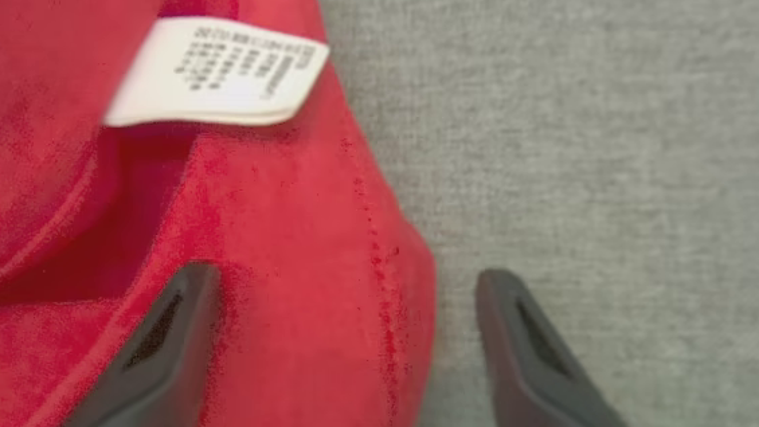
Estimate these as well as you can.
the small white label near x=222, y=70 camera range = 105 mm
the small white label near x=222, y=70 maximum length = 32 mm
